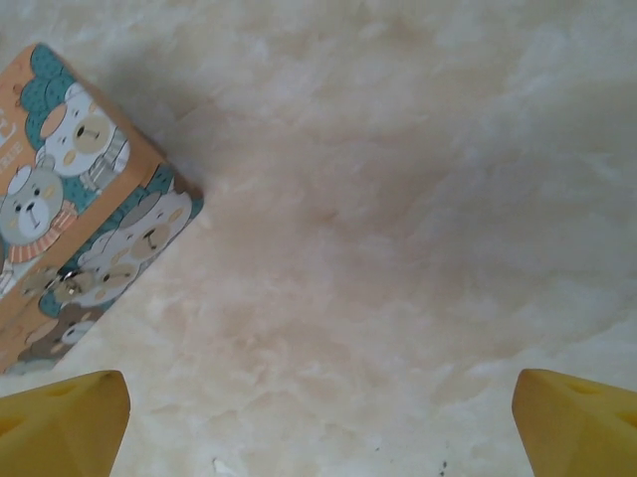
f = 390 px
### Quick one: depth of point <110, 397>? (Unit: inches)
3 inches.

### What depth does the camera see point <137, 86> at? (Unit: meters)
0.31 meters.

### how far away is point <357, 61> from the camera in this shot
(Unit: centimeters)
26 centimeters.

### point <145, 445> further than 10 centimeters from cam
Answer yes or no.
Yes.

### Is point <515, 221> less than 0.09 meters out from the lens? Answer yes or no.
No.

